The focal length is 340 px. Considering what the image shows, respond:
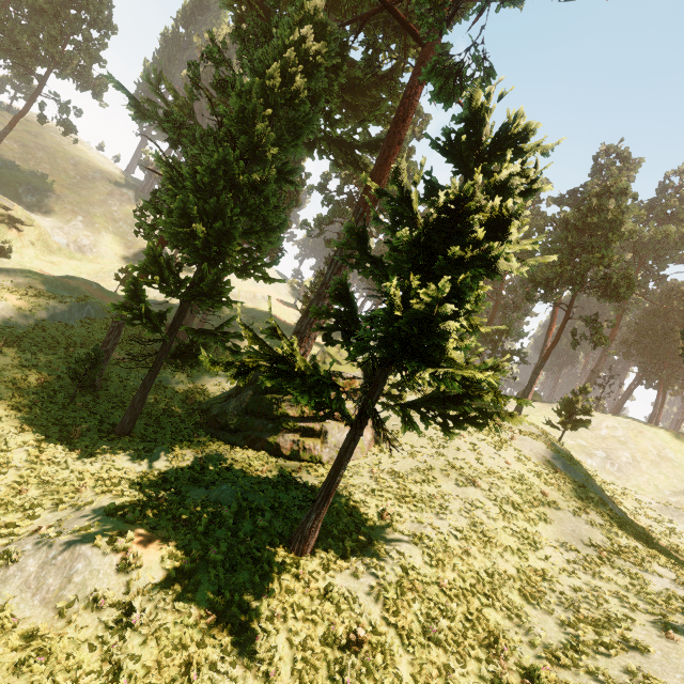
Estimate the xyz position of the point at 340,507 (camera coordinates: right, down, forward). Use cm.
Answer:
(-7, 691, 1431)

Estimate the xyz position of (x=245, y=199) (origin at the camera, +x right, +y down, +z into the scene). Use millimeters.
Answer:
(-4848, -7151, 17141)

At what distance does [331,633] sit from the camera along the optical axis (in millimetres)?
9180

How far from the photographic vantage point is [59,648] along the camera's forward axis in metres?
7.41

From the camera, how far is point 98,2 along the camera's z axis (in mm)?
46750

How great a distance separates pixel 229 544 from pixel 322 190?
150 feet

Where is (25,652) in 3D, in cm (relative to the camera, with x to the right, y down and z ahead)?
(-682, 668, 736)

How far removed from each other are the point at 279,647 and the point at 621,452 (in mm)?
37053

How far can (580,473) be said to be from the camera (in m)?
21.6

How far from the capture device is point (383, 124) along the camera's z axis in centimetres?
3238

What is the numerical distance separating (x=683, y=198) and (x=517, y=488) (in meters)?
62.5

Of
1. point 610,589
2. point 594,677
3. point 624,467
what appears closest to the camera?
point 594,677

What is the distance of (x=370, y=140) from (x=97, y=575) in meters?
31.3

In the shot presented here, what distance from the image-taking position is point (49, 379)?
21.2 meters

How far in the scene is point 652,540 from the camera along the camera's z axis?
777 inches

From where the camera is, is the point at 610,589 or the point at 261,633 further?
the point at 610,589

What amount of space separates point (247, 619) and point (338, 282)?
1104 cm

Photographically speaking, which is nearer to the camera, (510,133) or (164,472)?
(510,133)

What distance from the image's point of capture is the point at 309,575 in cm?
1078

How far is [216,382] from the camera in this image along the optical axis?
29.0 m

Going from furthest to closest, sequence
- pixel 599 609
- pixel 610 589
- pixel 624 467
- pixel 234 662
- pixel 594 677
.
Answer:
pixel 624 467 > pixel 610 589 > pixel 599 609 > pixel 594 677 > pixel 234 662

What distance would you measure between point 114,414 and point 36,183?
58.2 m

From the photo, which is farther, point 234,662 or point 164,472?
point 164,472
